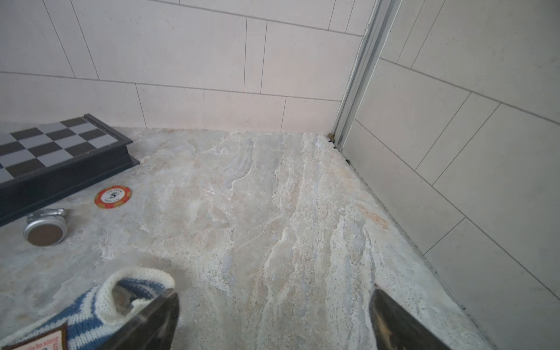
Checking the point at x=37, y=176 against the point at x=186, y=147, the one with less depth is the point at x=37, y=176.
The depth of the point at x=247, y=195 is 30.6 centimeters.
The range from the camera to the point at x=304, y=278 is 22.3 centimeters.
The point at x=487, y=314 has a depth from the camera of 24.6 centimeters.
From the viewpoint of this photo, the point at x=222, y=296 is 19.8 centimeters away.
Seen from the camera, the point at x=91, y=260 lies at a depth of 20.6 centimeters.
